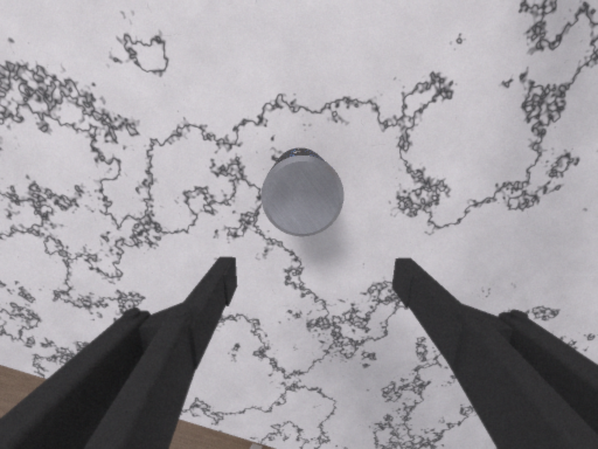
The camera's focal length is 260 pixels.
Question: The can at [301, 193] is how far from the camera?
Answer: around 203 millimeters

Question: Which is closer to the camera if you compare pixel [245, 441] and pixel [226, 380]?
Answer: pixel [226, 380]

Question: Pixel [339, 418] is how far from the camera?
Answer: around 459 millimeters

Question: Pixel [423, 139] — depth?
Answer: around 308 millimeters

